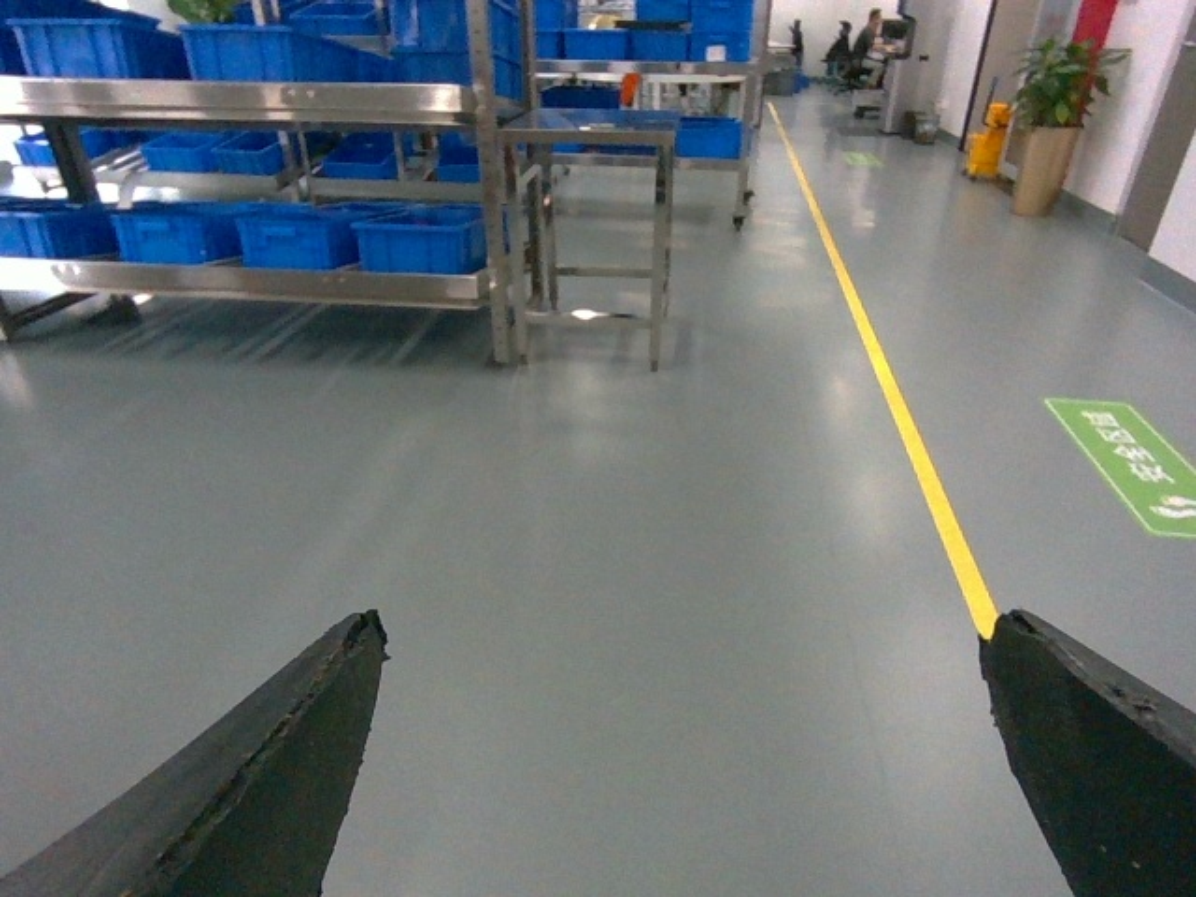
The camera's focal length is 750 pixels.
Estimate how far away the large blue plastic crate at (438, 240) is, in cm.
237.6
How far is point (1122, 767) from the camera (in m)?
0.07
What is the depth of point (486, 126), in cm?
221.7
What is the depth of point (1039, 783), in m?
0.09
